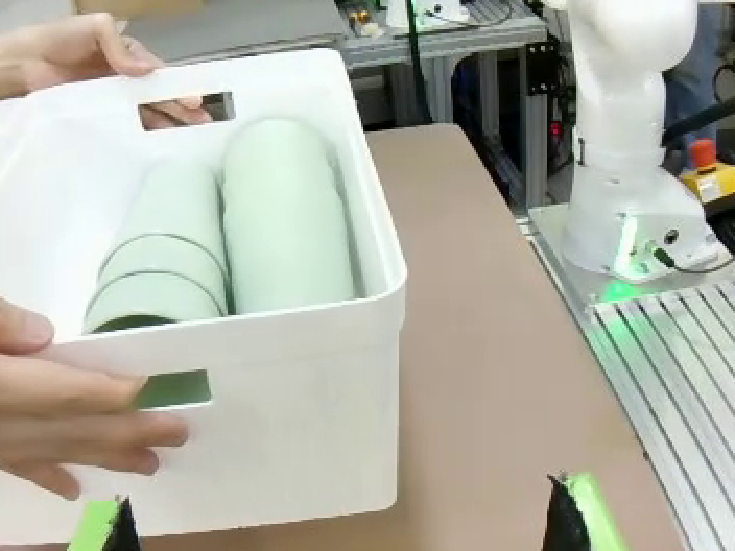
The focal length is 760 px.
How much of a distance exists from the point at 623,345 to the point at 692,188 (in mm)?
299

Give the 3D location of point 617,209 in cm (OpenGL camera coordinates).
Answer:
(31.1, 8.1, -90.7)

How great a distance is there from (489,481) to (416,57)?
1.365m

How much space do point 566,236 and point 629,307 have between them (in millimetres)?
138

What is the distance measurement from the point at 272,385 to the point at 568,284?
703mm

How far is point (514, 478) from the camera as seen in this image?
0.543 metres

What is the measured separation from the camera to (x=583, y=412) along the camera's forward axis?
59.1 cm

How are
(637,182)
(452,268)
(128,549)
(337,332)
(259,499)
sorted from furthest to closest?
(637,182) > (452,268) > (259,499) > (337,332) > (128,549)

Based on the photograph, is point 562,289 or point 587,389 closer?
point 587,389

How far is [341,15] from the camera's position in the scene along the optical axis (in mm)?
2057

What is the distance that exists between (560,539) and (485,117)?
2445 mm

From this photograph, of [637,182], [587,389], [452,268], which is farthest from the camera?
[637,182]

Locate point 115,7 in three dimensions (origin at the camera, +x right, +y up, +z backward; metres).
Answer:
(-0.757, 0.829, -2.132)

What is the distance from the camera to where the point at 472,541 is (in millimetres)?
501

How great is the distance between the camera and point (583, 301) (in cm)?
92.6

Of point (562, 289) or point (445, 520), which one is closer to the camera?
point (445, 520)

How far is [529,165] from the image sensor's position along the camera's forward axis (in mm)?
2181

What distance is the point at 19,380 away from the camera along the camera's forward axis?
0.241 meters

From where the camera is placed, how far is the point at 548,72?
2022mm

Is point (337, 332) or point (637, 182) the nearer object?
point (337, 332)

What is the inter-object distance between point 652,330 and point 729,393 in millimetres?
131

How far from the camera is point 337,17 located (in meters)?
1.923

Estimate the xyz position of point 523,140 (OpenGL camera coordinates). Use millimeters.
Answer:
(456, 389, -2153)
